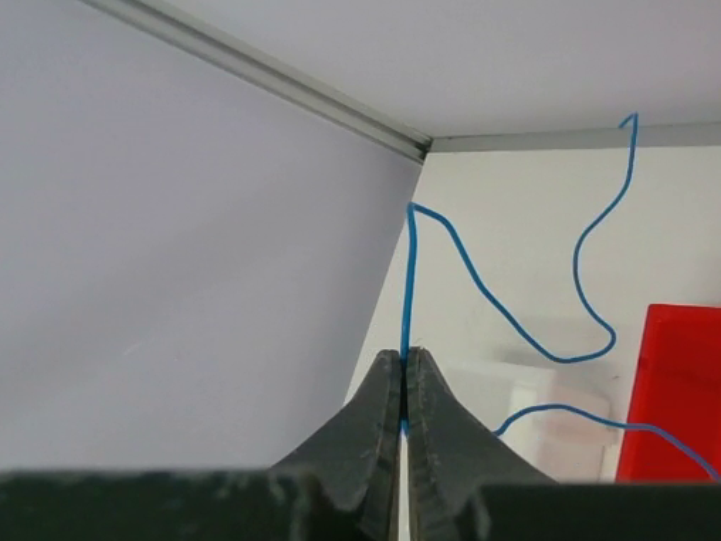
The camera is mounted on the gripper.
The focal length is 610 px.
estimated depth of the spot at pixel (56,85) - 0.611 metres.
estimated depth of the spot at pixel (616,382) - 0.419 metres.
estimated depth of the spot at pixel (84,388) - 0.653 metres.
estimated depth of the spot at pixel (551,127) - 0.546 metres.
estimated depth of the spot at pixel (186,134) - 0.669 metres.
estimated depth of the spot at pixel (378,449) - 0.085 metres.
